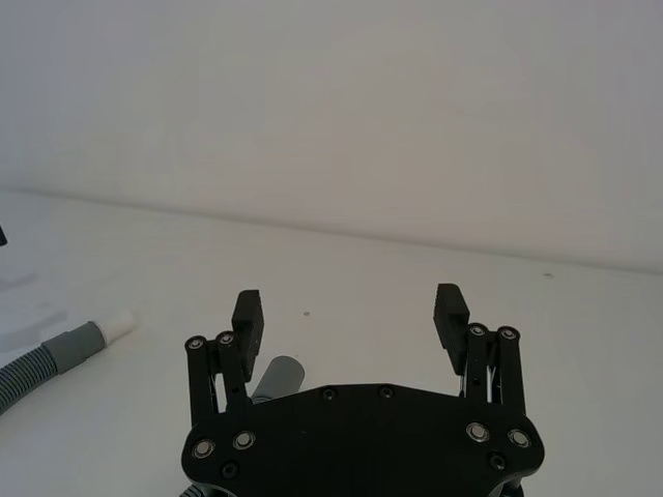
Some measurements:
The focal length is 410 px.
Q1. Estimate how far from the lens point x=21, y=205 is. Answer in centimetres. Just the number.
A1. 53.0

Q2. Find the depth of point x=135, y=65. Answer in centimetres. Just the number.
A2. 45.5

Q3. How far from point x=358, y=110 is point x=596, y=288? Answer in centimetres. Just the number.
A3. 31.5

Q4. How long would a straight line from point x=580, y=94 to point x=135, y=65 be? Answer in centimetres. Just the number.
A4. 46.7

